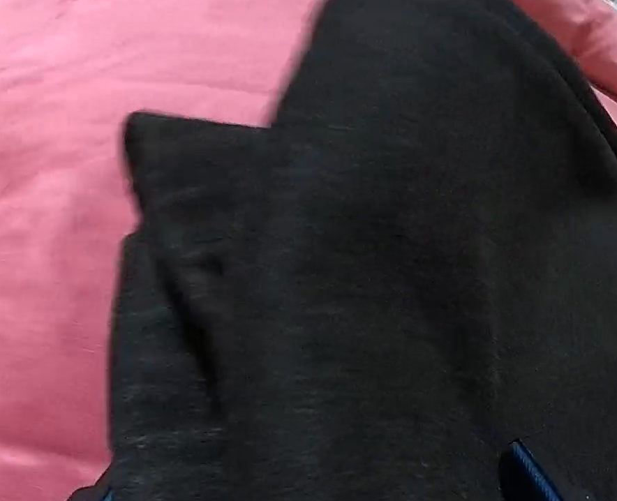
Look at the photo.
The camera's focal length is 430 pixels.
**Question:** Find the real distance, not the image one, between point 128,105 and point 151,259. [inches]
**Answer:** 4.4 inches.

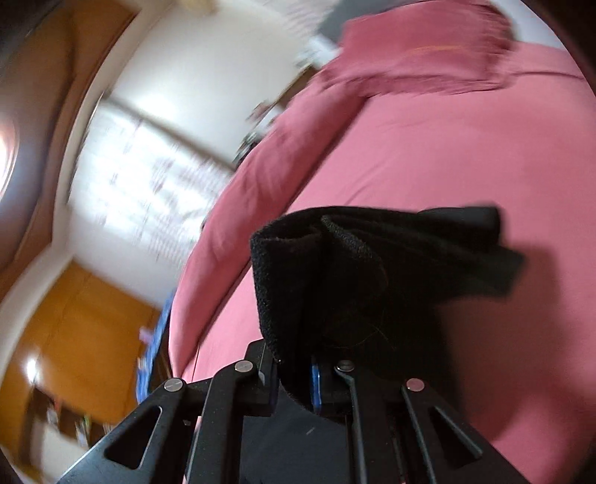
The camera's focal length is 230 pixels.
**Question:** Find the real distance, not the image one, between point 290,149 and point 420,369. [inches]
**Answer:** 29.3 inches.

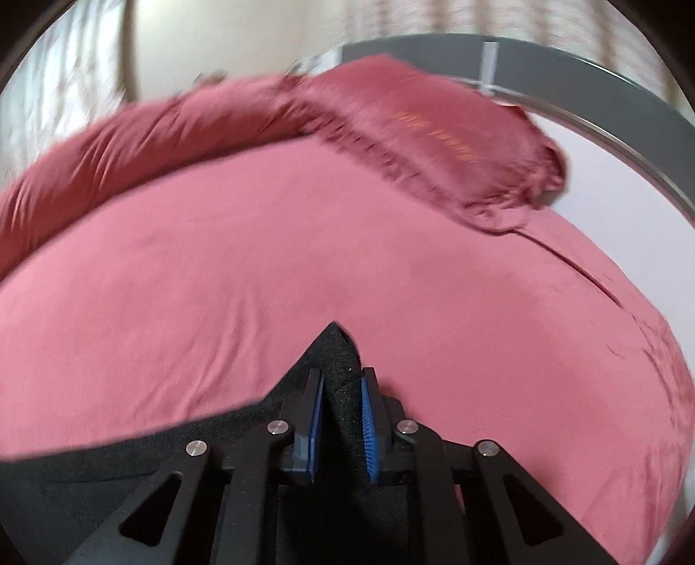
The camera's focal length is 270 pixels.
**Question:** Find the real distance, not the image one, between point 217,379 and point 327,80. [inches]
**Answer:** 27.5 inches.

